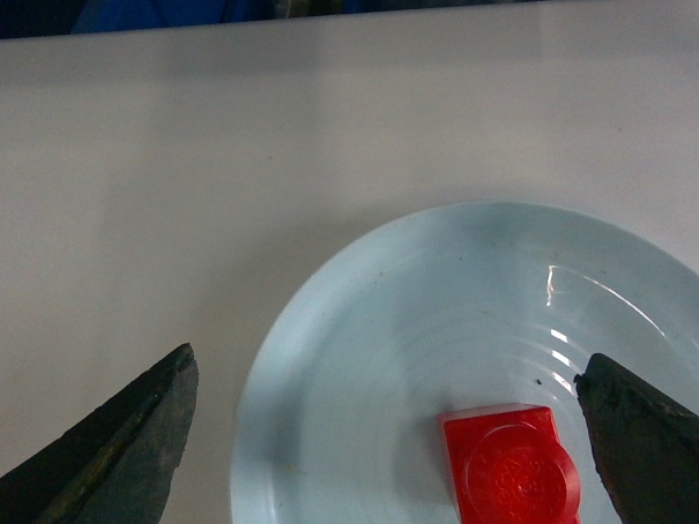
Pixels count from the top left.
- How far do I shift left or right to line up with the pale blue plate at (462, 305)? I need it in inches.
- right 1.3 inches
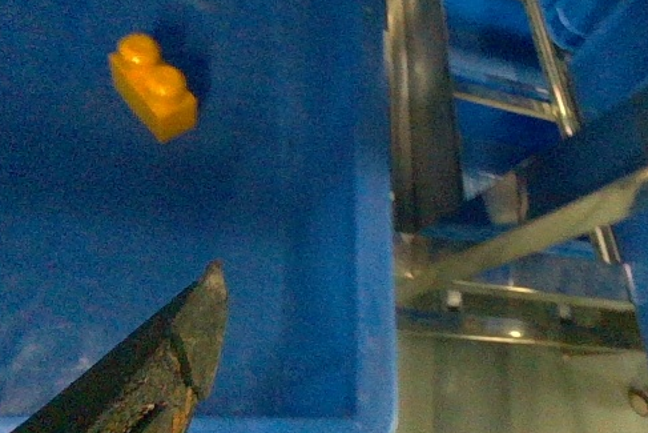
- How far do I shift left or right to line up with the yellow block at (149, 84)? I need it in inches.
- left 6.8 inches
